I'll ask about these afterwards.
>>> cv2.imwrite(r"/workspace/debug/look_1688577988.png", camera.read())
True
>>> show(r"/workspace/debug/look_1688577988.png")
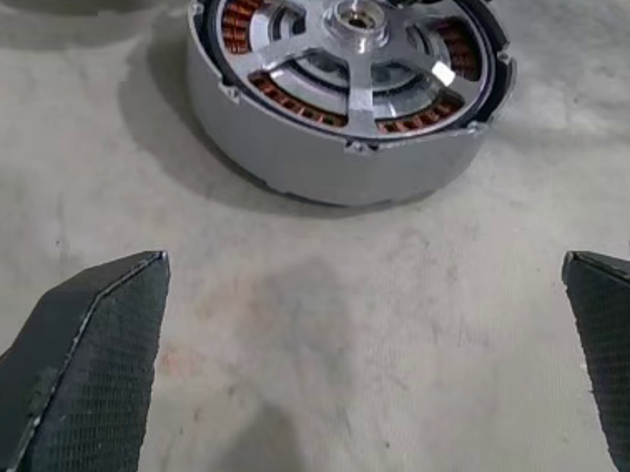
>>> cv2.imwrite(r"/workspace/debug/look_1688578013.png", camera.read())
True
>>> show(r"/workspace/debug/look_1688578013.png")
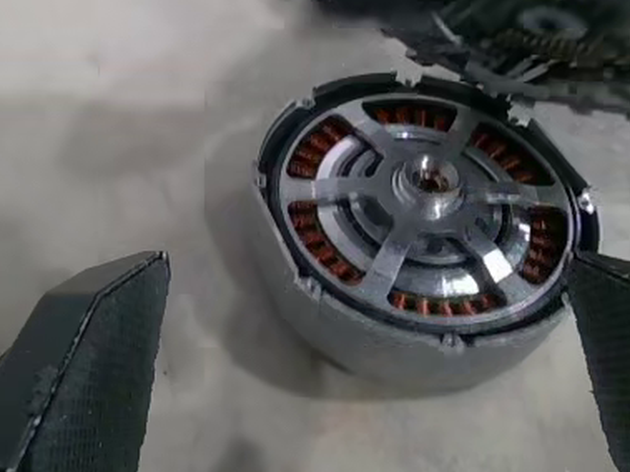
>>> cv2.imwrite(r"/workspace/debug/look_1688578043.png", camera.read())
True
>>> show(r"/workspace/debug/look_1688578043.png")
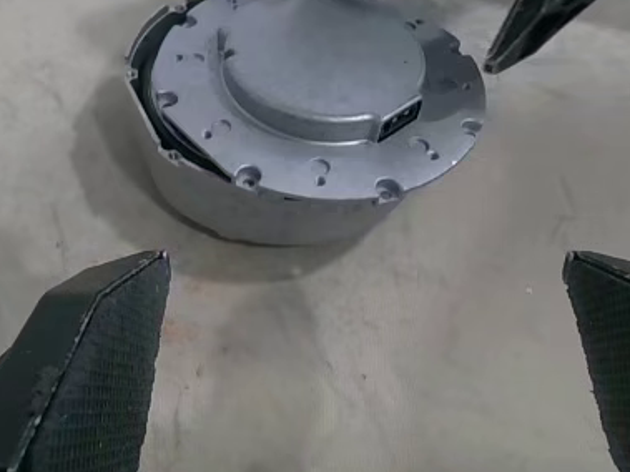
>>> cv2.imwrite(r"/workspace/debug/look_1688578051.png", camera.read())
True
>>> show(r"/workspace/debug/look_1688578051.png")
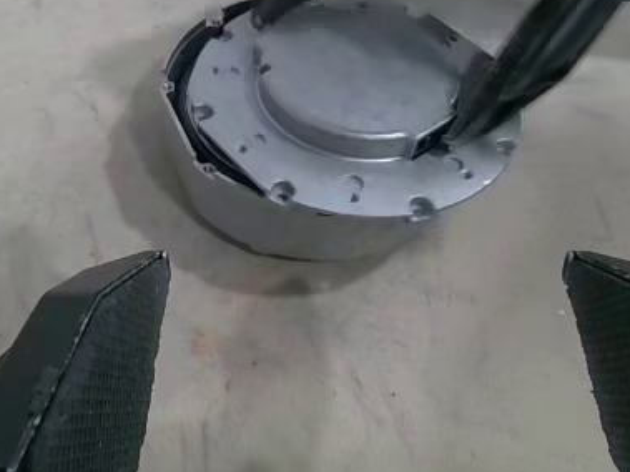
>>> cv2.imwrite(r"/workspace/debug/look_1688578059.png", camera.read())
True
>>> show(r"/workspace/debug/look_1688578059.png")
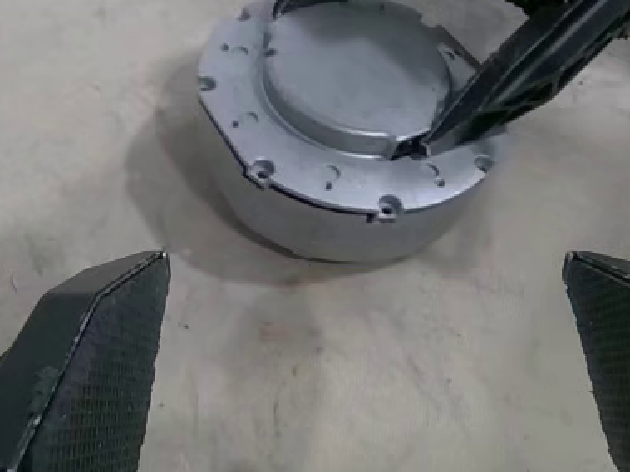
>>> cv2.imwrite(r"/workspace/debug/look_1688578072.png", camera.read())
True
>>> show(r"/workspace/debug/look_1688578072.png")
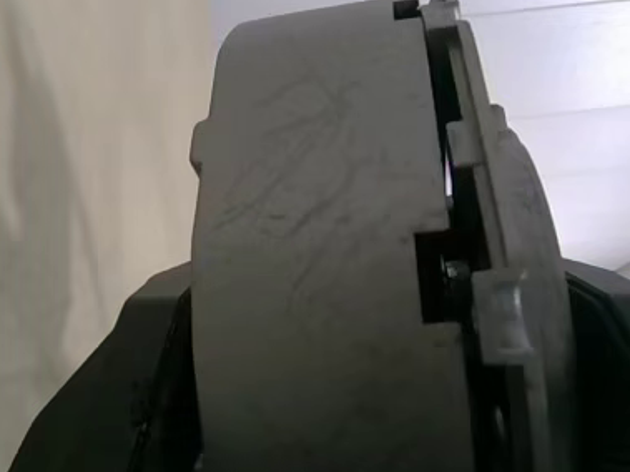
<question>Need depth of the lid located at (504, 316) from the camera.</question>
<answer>66 mm.</answer>
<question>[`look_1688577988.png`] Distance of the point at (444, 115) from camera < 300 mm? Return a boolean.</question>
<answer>True</answer>
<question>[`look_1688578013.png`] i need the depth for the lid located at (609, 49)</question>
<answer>134 mm.</answer>
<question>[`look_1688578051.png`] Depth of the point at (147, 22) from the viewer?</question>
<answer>232 mm.</answer>
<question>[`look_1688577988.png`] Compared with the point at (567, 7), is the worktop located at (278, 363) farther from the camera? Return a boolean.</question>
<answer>False</answer>
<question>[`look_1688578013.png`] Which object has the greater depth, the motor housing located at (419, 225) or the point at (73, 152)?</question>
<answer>The point at (73, 152).</answer>
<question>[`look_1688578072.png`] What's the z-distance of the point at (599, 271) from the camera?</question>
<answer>84 mm.</answer>
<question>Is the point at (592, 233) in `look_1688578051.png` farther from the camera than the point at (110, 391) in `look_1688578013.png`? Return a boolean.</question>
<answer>True</answer>
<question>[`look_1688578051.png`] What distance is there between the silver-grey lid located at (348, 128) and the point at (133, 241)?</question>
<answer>68 mm.</answer>
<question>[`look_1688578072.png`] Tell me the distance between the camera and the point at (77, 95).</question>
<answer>235 mm.</answer>
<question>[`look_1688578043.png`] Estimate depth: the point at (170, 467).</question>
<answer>145 mm.</answer>
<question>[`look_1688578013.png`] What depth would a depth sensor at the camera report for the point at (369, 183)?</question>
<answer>170 mm.</answer>
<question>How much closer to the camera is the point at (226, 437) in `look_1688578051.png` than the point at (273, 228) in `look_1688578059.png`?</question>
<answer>33 mm.</answer>
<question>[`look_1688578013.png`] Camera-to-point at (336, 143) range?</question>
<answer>179 mm.</answer>
